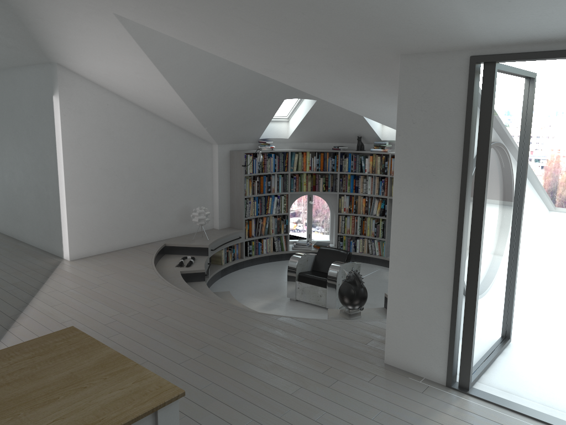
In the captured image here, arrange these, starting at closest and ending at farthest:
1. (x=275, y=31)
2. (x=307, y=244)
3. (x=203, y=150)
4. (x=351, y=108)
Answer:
(x=275, y=31) → (x=351, y=108) → (x=203, y=150) → (x=307, y=244)

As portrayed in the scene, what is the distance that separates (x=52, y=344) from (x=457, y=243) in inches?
105

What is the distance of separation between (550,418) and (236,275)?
5594 millimetres

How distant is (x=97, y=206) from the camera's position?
6890mm

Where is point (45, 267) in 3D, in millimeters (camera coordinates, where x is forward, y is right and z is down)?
(6406, -3104, 904)

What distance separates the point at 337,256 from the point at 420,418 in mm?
4008

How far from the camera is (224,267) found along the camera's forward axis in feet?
26.9

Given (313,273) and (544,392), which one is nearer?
(544,392)

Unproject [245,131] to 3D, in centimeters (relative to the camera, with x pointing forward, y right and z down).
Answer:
(828, -64, -111)

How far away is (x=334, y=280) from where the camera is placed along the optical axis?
6716 mm

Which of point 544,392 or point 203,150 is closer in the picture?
point 544,392

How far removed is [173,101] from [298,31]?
3.18 metres

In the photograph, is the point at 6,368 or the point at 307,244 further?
the point at 307,244

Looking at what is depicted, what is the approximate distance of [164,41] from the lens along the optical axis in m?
5.01

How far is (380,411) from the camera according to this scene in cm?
337

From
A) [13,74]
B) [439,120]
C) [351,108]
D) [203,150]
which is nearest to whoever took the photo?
[439,120]

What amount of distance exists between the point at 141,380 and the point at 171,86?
14.1 ft

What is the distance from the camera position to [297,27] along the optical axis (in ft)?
12.0

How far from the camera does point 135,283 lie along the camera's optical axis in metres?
5.82

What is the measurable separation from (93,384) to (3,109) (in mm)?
6647

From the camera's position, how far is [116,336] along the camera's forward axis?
14.6 ft

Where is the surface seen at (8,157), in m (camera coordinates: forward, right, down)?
(7.60, -4.26, -0.62)

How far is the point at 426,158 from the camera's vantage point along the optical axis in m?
3.58
